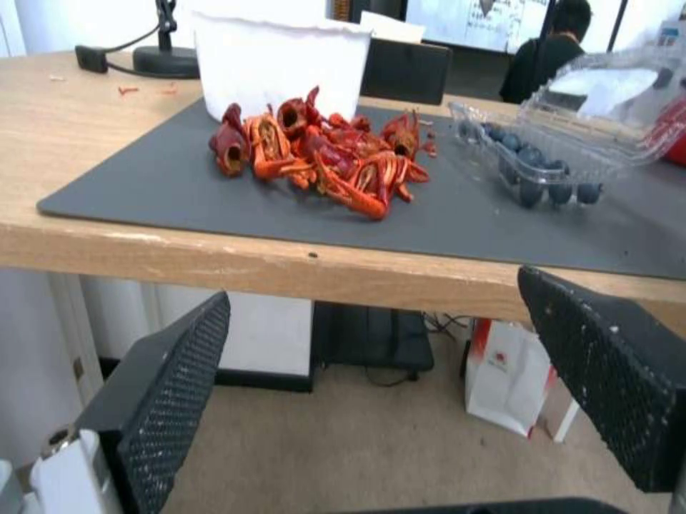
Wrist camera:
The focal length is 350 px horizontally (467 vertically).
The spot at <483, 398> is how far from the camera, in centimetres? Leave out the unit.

114.8

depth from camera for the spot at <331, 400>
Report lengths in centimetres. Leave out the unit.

116.3

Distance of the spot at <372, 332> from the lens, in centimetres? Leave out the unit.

131.6

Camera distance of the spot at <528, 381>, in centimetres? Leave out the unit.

106.7

